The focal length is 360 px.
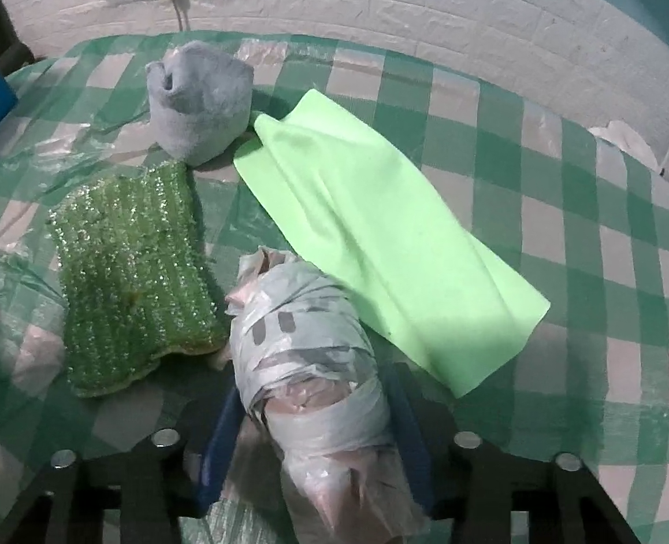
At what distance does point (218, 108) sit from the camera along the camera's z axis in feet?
0.486

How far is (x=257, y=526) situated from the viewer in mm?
108

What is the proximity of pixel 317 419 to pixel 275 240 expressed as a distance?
93 mm

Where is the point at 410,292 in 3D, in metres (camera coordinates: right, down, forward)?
(0.031, 0.008, 0.146)

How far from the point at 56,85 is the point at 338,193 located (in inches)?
9.41

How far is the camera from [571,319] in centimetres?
15.3

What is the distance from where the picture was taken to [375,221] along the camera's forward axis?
0.503ft

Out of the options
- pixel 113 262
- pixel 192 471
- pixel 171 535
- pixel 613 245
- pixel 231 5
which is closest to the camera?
pixel 171 535

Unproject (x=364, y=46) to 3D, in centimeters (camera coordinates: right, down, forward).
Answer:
(2.1, -14.0, 19.0)

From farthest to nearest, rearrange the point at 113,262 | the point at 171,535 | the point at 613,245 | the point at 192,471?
the point at 613,245, the point at 113,262, the point at 192,471, the point at 171,535

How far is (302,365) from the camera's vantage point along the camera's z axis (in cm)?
8.9

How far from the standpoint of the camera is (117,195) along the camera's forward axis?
0.151 meters

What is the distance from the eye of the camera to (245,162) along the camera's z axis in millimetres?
172

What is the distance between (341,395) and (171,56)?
0.539ft

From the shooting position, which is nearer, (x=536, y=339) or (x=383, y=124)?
(x=536, y=339)

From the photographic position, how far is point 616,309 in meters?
0.155

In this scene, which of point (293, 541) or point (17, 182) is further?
point (17, 182)

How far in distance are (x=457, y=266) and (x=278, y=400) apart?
0.097 metres

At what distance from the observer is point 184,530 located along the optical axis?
10.2 cm

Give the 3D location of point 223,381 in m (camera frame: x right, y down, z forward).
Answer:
(-0.033, 0.033, 0.100)

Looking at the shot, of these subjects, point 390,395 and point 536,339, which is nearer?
point 390,395

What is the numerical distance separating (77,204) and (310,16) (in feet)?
2.018

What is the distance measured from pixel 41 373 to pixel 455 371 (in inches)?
7.34
